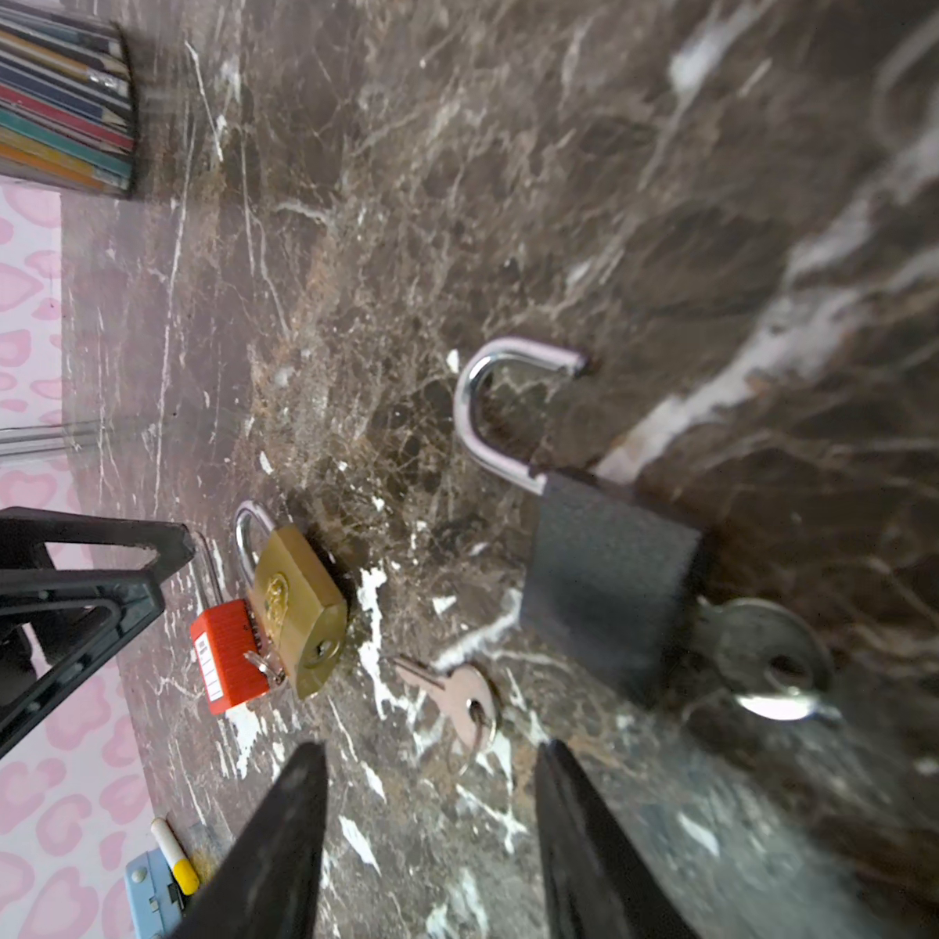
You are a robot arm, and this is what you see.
If a robot asked for the leftmost of the dark padlock seen at <620, 559> and the brass padlock seen at <297, 601> picked the dark padlock seen at <620, 559>, did it make a mistake? yes
Which would survive longer if the image were gradually cropped from the right: the brass padlock seen at <297, 601> or the dark padlock seen at <620, 559>? the brass padlock
Would the brass padlock seen at <297, 601> need a longer hook than the dark padlock seen at <620, 559> to pull it in to the camera? yes
